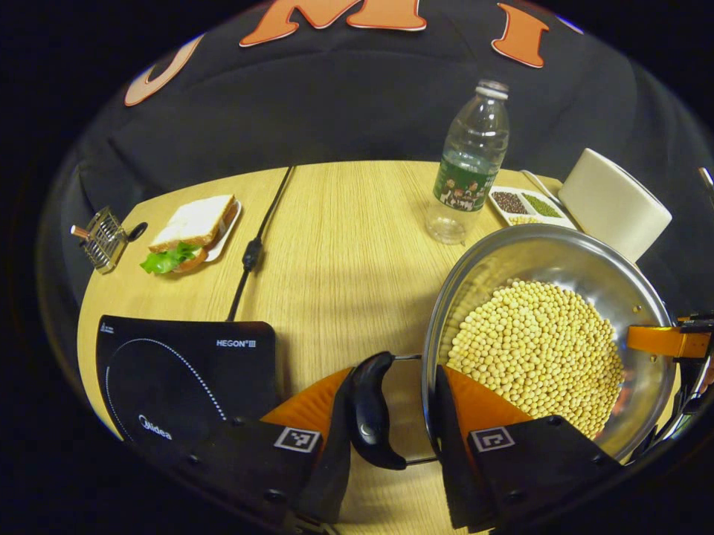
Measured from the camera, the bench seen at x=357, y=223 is 30.4 cm away.
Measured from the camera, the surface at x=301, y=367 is 18.8 cm away.
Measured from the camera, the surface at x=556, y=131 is 31.9 cm away.
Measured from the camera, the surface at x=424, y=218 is 30.8 cm away.
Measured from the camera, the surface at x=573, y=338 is 15.8 cm away.
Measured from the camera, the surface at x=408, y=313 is 22.0 cm away.
